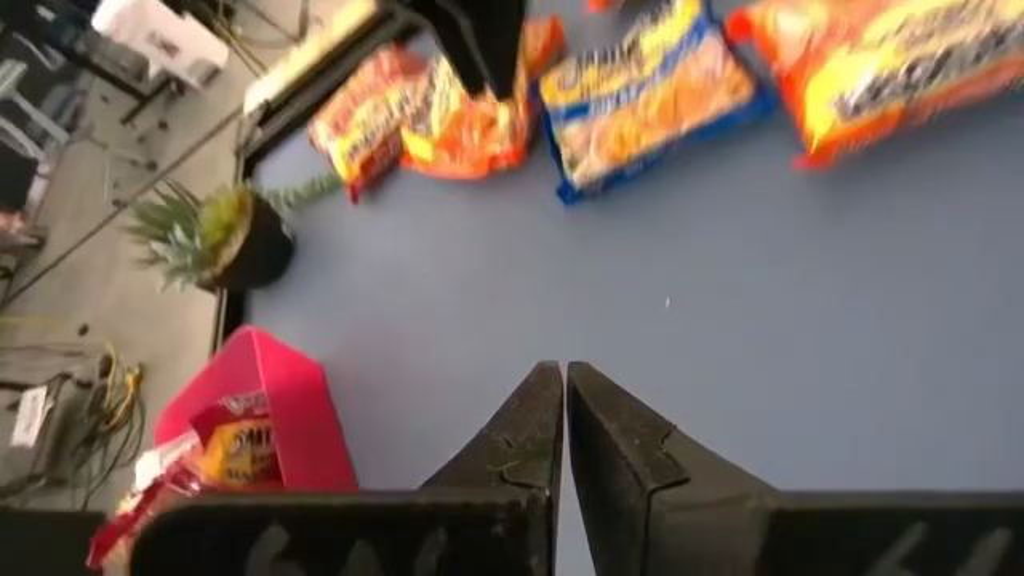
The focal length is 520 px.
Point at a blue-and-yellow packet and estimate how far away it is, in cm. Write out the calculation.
Position in the image: (660, 90)
Endpoints: (549, 137), (729, 52)
Span in pixels = sqrt((729 - 549)**2 + (137 - 52)**2) = 199 px
Physical span ~ 11.5 cm
Depth = focal length * physical span / span in pixels = 520 * 11.5 / 199 = 30.1 cm
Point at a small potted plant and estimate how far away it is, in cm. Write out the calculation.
Position in the image: (215, 240)
Endpoints: (232, 186), (235, 288)
Span in pixels = sqrt((235 - 232)**2 + (288 - 186)**2) = 102 px
Physical span ~ 9.6 cm
Depth = focal length * physical span / span in pixels = 520 * 9.6 / 102 = 48.9 cm
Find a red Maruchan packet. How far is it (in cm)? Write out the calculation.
Position in the image: (357, 122)
Endpoints: (333, 162), (426, 63)
Span in pixels = sqrt((426 - 333)**2 + (162 - 63)**2) = 136 px
Physical span ~ 13.2 cm
Depth = focal length * physical span / span in pixels = 520 * 13.2 / 136 = 50.5 cm
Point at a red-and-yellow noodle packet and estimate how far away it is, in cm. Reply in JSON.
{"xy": [464, 133], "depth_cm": 39.4}
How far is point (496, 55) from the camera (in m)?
0.279
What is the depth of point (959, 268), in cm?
22.1
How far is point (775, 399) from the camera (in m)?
0.241
